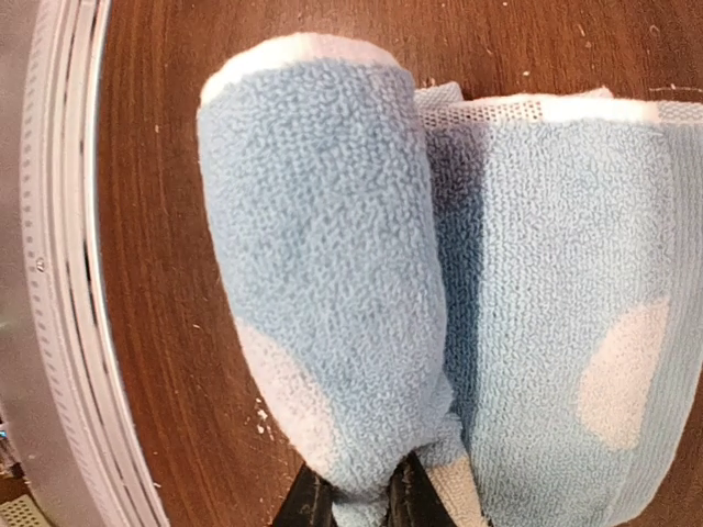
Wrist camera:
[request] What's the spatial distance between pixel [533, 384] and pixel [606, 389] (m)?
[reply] 0.021
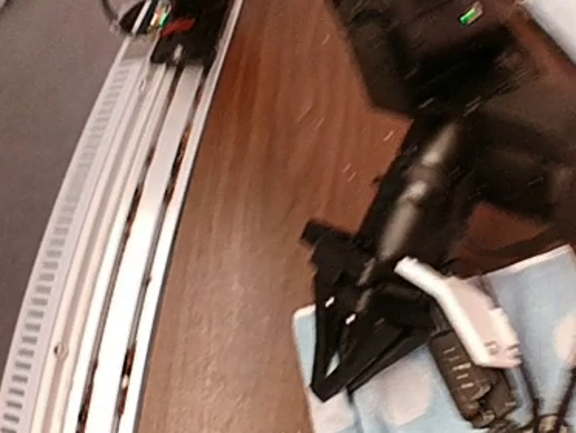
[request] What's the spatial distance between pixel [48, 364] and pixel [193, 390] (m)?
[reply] 0.124
